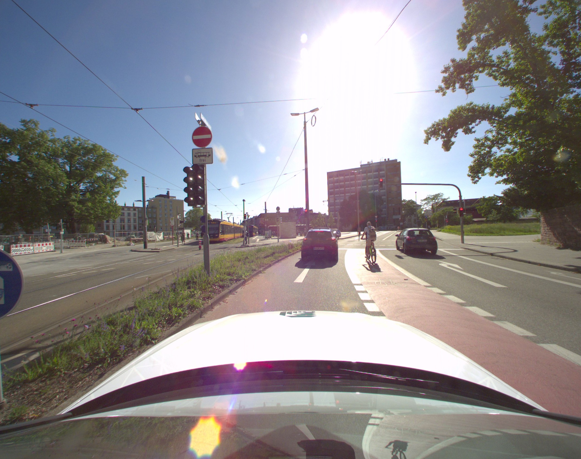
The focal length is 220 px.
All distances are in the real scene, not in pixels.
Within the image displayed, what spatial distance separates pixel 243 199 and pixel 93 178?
38.5m

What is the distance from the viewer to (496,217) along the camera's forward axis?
7016 cm

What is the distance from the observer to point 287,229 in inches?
1498

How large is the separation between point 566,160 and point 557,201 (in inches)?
133

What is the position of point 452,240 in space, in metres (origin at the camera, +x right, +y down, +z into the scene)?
(16.30, 1.23, 22.50)

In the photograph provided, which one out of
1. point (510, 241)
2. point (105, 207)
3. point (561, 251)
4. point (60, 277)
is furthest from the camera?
point (105, 207)

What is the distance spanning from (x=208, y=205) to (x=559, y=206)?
21493 millimetres

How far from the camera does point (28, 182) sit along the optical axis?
32.2 meters

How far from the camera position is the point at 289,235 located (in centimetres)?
3808

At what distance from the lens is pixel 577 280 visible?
611 cm

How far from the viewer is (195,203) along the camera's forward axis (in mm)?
5893

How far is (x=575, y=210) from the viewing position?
11463 millimetres

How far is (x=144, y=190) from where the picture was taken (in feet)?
71.9

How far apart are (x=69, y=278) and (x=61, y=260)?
11.2 metres

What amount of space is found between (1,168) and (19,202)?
5471 mm

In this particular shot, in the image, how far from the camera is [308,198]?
19.8 meters

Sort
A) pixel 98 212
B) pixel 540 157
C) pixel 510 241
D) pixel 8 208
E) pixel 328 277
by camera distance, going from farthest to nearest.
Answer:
pixel 98 212, pixel 8 208, pixel 510 241, pixel 540 157, pixel 328 277

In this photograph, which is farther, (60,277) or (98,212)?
(98,212)

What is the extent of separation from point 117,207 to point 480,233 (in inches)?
2527

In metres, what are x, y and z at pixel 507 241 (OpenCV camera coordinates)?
(17.50, 1.10, 17.86)

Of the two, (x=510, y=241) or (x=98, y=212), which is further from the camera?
(x=98, y=212)

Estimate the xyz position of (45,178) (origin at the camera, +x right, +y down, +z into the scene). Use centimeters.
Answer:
(-4033, -800, 3525)

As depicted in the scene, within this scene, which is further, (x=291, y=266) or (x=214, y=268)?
(x=291, y=266)
